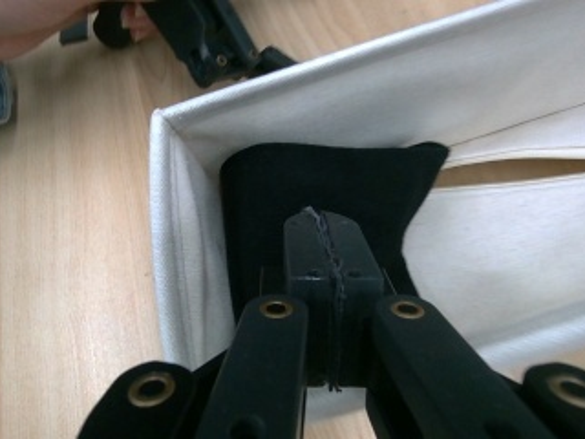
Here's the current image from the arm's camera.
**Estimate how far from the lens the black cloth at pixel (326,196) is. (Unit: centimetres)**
roughly 15.9 cm

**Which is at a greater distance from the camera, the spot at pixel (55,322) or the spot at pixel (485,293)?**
the spot at pixel (55,322)

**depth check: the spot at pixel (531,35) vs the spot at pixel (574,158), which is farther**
the spot at pixel (574,158)

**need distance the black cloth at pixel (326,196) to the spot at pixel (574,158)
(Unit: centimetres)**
roughly 12.7 cm

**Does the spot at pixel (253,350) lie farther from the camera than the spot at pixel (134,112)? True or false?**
false

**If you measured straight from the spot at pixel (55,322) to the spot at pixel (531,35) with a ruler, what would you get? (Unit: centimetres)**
roughly 25.9 cm

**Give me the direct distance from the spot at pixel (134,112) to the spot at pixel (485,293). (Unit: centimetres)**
roughly 23.2 cm

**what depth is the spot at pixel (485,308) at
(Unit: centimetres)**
roughly 18.4 cm

